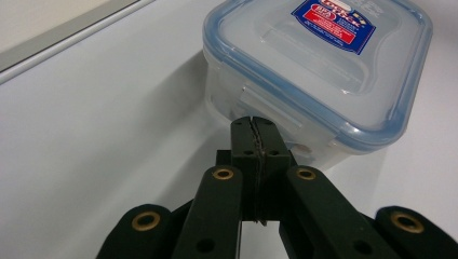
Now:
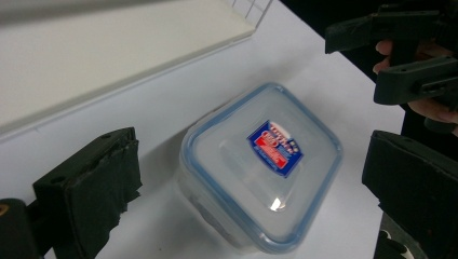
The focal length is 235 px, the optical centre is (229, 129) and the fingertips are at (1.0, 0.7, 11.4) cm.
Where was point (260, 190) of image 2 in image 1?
[326, 70]
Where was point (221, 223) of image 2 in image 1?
[283, 126]
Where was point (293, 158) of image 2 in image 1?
[362, 31]
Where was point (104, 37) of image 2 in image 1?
out of view
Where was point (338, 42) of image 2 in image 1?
out of view
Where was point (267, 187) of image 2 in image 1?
[335, 66]
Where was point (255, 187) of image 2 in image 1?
[318, 67]
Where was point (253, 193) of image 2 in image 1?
[317, 74]
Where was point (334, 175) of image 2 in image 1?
[425, 49]
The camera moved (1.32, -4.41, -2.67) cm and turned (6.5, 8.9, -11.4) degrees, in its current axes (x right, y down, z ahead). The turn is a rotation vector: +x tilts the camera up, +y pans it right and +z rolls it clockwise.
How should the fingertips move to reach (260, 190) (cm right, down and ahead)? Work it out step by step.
In image 1: (326, 70)
Lens distortion: small
Without the rotation = (326, 70) rotated by (-6.5, -8.9, 11.4) degrees = (291, 115)
Shift in y = 115 − 190 = -75 px
Pixels from centre = 115 − 129 = -14 px
Depth = (focal length × move down − pixels from centre × move ahead) ÷ shift = (235 × (-4.41) − (-14) × (-2.67)) ÷ (-75) = (-1036.35 − 37.38) ÷ (-75) = -1073.73 ÷ (-75) = 14.3 cm
Right of the camera = (x − centre x) × depth ÷ focal length = (260 − 229) × 14.3 ÷ 235 = 1.9 cm
Down from the camera = (y − centre y) × depth ÷ focal length = (190 − 129) × 14.3 ÷ 235 = 3.7 cm
Offset = (right, down, depth) − fingertips = (1.9, 3.7, 14.3) − (1.0, 0.7, 11.4) = (0.9, 3.0, 2.9) cm
Between the fingers? no
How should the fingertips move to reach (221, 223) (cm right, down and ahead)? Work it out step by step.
In image 1: (283, 126)
Lens distortion: small
Without the rotation = (283, 126) rotated by (-6.5, -8.9, 11.4) degrees = (243, 159)
Shift in y = 159 − 223 = -64 px
Pixels from centre = 159 − 129 = 30 px
Depth = (focal length × move down − pixels from centre × move ahead) ÷ shift = (235 × (-4.41) − 30 × (-2.67)) ÷ (-64) = (-1036.35 − (-80.1)) ÷ (-64) = -956.25 ÷ (-64) = 14.9 cm
Right of the camera = (x − centre x) × depth ÷ focal length = (221 − 229) × 14.9 ÷ 235 = -0.5 cm
Down from the camera = (y − centre y) × depth ÷ focal length = (223 − 129) × 14.9 ÷ 235 = 6.0 cm
Offset = (right, down, depth) − fingertips = (-0.5, 6.0, 14.9) − (1.0, 0.7, 11.4) = (-1.5, 5.3, 3.5) cm
Between the fingers? no
